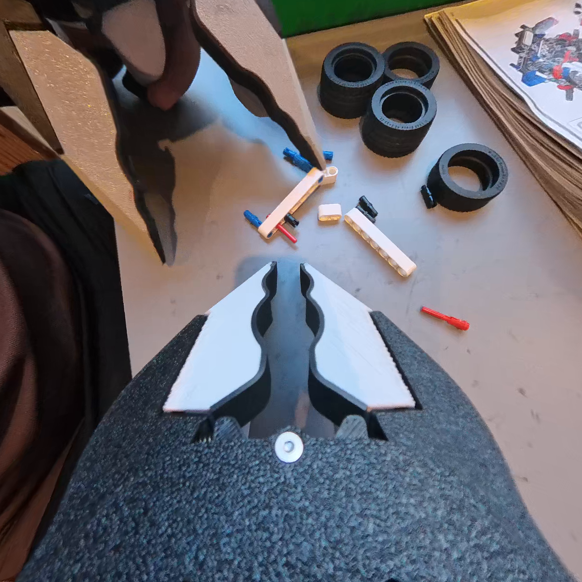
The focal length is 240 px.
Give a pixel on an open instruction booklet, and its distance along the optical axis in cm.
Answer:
[503, 78], 16.4 cm

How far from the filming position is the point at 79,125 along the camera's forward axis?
0.349 feet

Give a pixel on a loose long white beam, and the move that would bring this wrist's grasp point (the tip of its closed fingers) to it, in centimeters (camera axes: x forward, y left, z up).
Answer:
(379, 242), offset (-0.1, -5.6, 1.6)

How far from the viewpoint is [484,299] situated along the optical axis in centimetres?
14.7

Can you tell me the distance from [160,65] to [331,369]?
17.8 cm

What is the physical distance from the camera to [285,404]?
138mm

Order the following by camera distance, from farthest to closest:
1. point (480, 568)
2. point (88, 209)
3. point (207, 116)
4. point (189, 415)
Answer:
point (88, 209), point (207, 116), point (189, 415), point (480, 568)

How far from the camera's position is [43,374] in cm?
19.0

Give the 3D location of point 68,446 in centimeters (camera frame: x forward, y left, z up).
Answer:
(21.9, 19.9, -13.9)

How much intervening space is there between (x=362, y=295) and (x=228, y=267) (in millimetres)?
88

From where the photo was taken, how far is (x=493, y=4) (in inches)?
7.38

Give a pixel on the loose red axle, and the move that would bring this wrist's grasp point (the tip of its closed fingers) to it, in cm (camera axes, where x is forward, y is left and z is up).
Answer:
(445, 318), offset (-1.0, -9.1, -3.0)

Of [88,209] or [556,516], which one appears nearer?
[556,516]

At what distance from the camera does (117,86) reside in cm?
19.8

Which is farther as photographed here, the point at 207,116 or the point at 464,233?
the point at 207,116

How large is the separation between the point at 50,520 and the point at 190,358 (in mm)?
274

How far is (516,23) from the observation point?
182 mm

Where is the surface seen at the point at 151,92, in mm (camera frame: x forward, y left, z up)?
(156, 90, 127)

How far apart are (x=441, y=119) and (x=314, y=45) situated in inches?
4.82

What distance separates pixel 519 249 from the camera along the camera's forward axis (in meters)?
0.15
